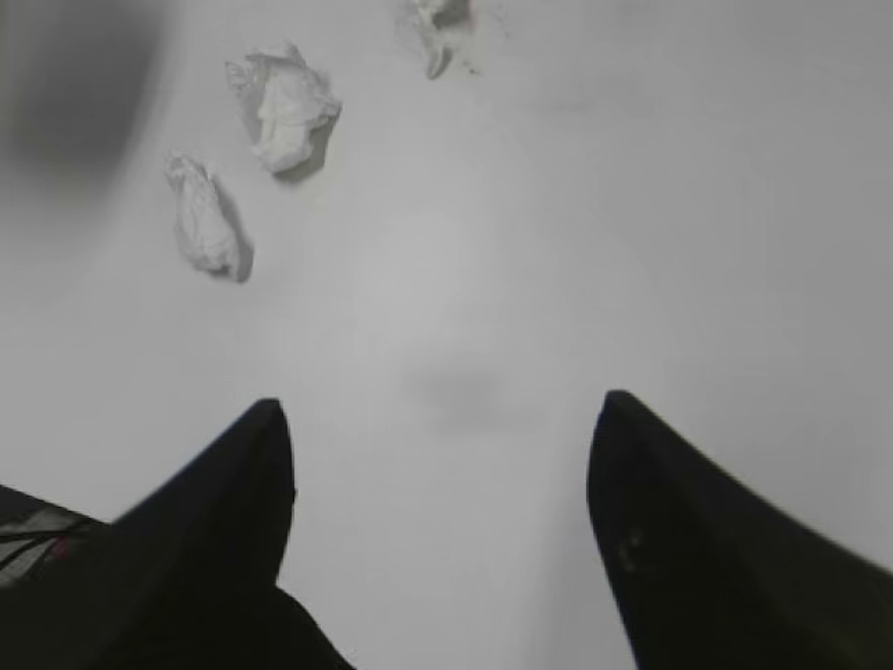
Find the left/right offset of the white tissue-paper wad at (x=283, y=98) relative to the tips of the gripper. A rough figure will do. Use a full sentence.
The arm's lateral step to align the jaws with the white tissue-paper wad at (x=283, y=98) is 3 in to the left.
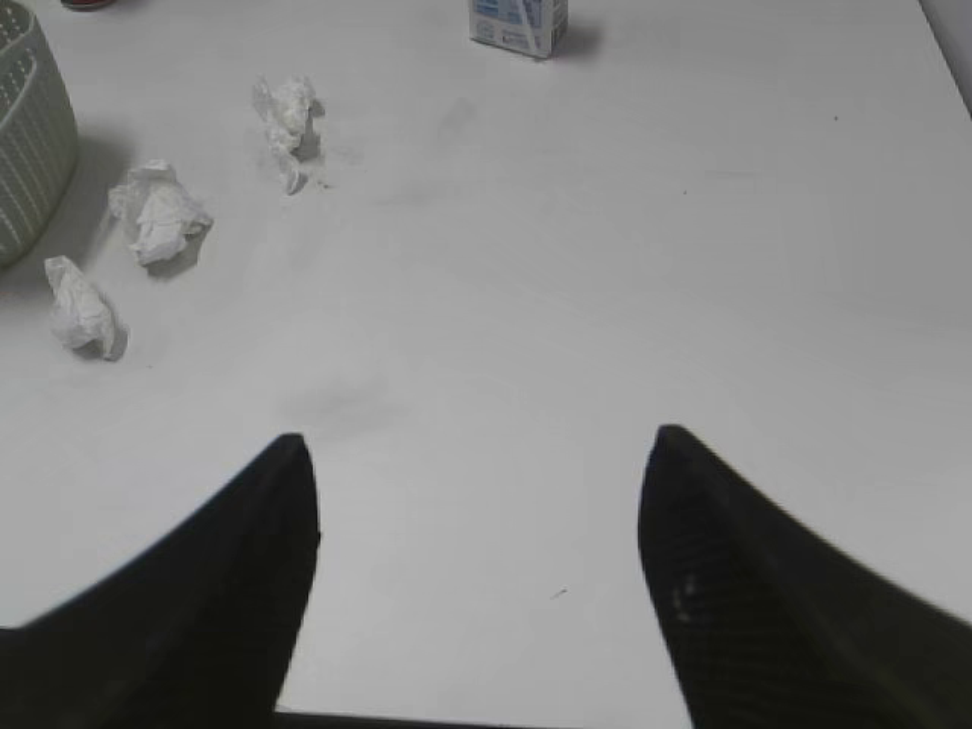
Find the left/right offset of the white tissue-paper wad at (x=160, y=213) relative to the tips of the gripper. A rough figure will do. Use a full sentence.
The arm's lateral step to align the jaws with the white tissue-paper wad at (x=160, y=213) is 7 in to the left.
